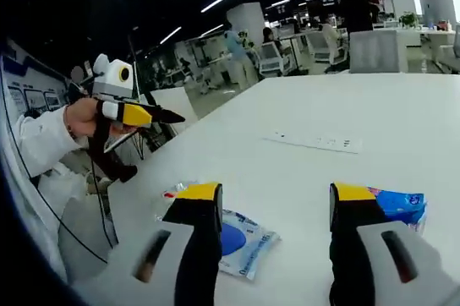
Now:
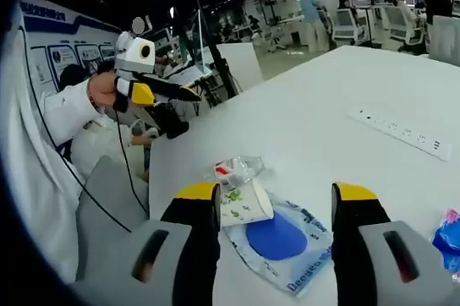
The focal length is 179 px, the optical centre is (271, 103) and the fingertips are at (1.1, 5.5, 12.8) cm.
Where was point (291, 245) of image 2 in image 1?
[234, 241]
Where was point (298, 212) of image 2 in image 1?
[233, 216]
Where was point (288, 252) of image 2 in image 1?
[234, 247]
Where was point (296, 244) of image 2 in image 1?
[237, 240]
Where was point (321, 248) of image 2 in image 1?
[258, 239]
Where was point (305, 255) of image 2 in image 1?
[246, 246]
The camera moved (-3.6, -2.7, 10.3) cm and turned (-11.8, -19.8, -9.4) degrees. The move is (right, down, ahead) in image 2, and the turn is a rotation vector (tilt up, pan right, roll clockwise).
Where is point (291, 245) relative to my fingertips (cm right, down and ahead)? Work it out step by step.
In image 1: (234, 241)
Lens distortion: too large to triangulate
Depth ≈ 19.9 cm
Right of the camera ≈ 2.8 cm
Down from the camera ≈ 20.7 cm
From the fingertips = (right, down, depth) - fingertips = (2.8, 20.7, 19.9) - (1.1, 5.5, 12.8) = (1.7, 15.2, 7.1) cm
Between the fingers? no
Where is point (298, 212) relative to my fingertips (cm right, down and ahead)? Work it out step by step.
In image 1: (233, 216)
Lens distortion: significant, but it mostly cancels in the depth
With the camera's turn undone = (233, 216) rotated by (11.8, 19.8, 9.4) degrees = (283, 166)
Disparity in y = 166 - 212 = -46 px
Pixels from centre = 166 - 103 = 63 px
Depth = (focal length × move down - pixels from centre × move ahead) / disparity = (179 × (-2.7) - 63 × 10.3) / (-46) = (-483.3 - 648.9) / (-46) = -1132.2 / (-46) = 24.6 cm
Right of the camera ≈ 4.3 cm
Down from the camera ≈ 17.4 cm
From the fingertips = (right, down, depth) - fingertips = (4.3, 17.4, 24.6) - (1.1, 5.5, 12.8) = (3.2, 11.9, 11.8) cm
Between the fingers? no
